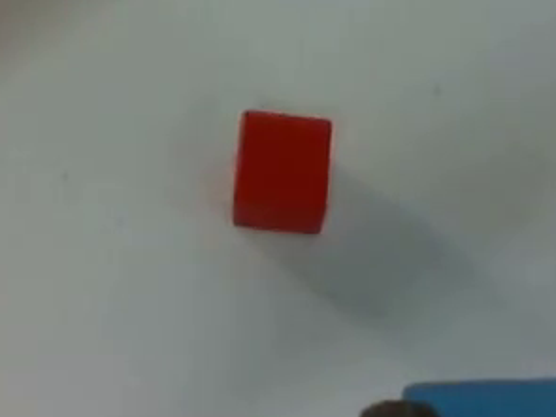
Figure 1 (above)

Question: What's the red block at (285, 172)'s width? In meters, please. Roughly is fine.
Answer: about 0.03m

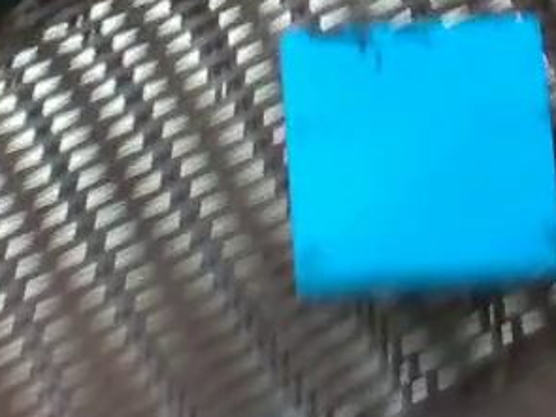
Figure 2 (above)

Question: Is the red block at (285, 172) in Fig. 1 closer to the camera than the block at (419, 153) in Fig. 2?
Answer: no

